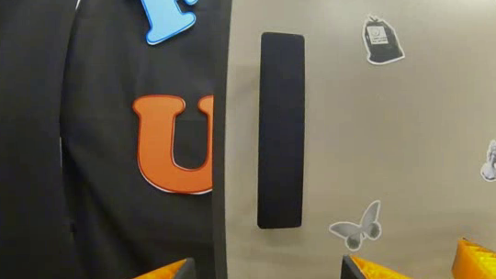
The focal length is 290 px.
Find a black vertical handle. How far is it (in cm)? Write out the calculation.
Location: (282, 46)
Endpoints: (259, 130), (304, 131)
Apparent size = √((304 - 259)² + (131 - 130)²) = 45 px
True size ≈ 4.0 cm
Distance from the camera = focal length · true size / apparent size = 290 · 4.0 / 45 = 25.8 cm
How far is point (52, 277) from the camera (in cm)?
56.0
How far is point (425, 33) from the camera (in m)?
0.269
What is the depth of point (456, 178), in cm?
26.5
